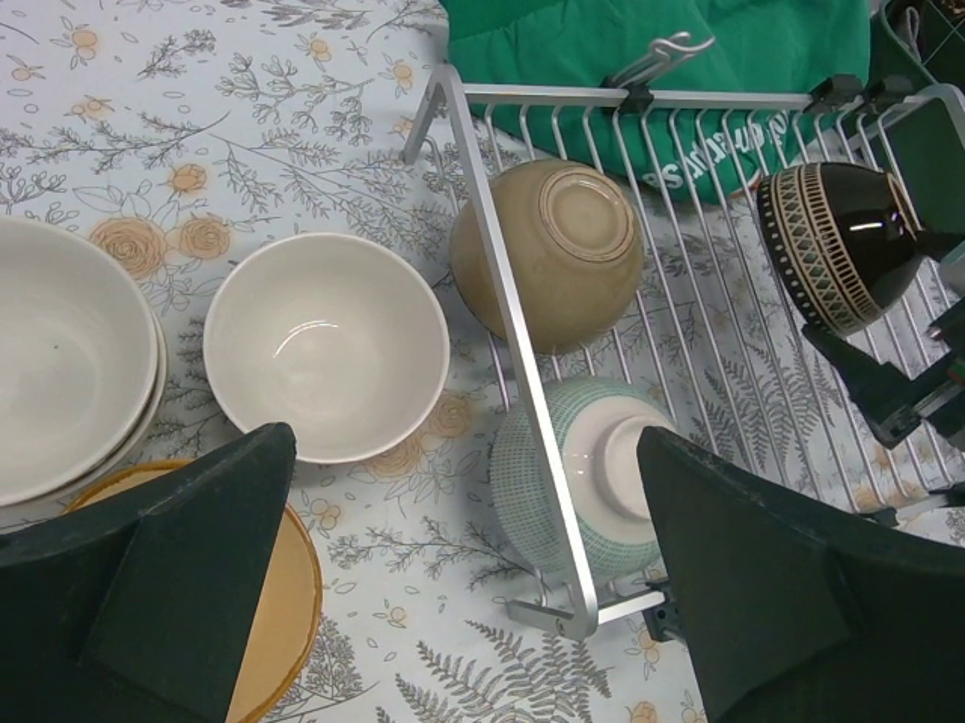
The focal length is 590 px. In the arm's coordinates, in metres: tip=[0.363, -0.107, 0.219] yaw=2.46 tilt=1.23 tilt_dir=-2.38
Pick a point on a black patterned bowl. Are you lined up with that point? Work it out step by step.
Black patterned bowl: at (846, 241)
Where the gripper would land if lowered vertically: (353, 507)
Gap right in the picture ≈ 0.233 m
Gap up in the picture ≈ 0.135 m
Picture right, in the arm's axes = (cos(yaw), sin(yaw)) = (cos(2.46), sin(2.46)) = (-0.777, 0.630)
Picture up, in the arm's axes = (-sin(yaw), cos(yaw)) = (-0.630, -0.777)
Move = gap right · picture right + gap up · picture up = 0.233 · (-0.777, 0.630) + 0.135 · (-0.630, -0.777) = (-0.266, 0.042) m
Target = tip + move = (0.363, -0.107) + (-0.266, 0.042) = (0.097, -0.065) m
Distance to move = √((-0.266)² + 0.042²) = 0.269 m
Lined up (within 0.02 m)? 0.269 ≥ 0.02, so no
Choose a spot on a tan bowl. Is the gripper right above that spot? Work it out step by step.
Tan bowl: at (290, 603)
Where the gripper would land if lowered vertically: (353, 507)
Gap right in the picture ≈ -0.032 m
Gap up in the picture ≈ -0.045 m
Picture right, in the arm's axes = (cos(yaw), sin(yaw)) = (cos(2.46), sin(2.46)) = (-0.777, 0.630)
Picture up, in the arm's axes = (-sin(yaw), cos(yaw)) = (-0.630, -0.777)
Move = gap right · picture right + gap up · picture up = -0.032 · (-0.777, 0.630) + (-0.045) · (-0.630, -0.777) = (0.053, 0.015) m
Target = tip + move = (0.363, -0.107) + (0.053, 0.015) = (0.416, -0.092) m
Distance to move = √(0.053² + 0.015²) = 0.055 m
Lined up (within 0.02 m)? 0.055 ≥ 0.02, so no
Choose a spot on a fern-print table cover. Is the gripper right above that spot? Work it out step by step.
Fern-print table cover: at (189, 134)
Where the gripper would land if lowered vertically: (353, 507)
Gap right in the picture ≈ -0.114 m
Gap up in the picture ≈ 0.215 m
Picture right, in the arm's axes = (cos(yaw), sin(yaw)) = (cos(2.46), sin(2.46)) = (-0.777, 0.630)
Picture up, in the arm's axes = (-sin(yaw), cos(yaw)) = (-0.630, -0.777)
Move = gap right · picture right + gap up · picture up = -0.114 · (-0.777, 0.630) + 0.215 · (-0.630, -0.777) = (-0.047, -0.239) m
Target = tip + move = (0.363, -0.107) + (-0.047, -0.239) = (0.316, -0.346) m
Distance to move = √((-0.047)² + (-0.239)²) = 0.244 m
Lined up (within 0.02 m)? 0.244 ≥ 0.02, so no
